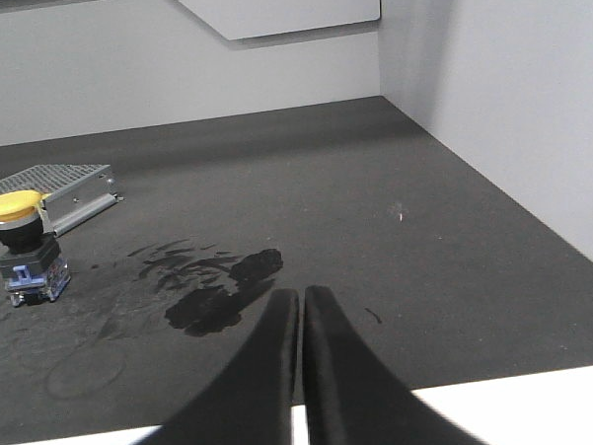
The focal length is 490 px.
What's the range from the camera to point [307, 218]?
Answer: 0.437 metres
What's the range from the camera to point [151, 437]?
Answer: 0.063 metres
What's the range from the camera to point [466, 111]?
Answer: 0.494 metres
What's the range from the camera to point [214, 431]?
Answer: 0.064 metres
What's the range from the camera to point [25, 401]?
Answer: 0.271 metres
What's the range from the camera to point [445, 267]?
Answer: 0.334 metres
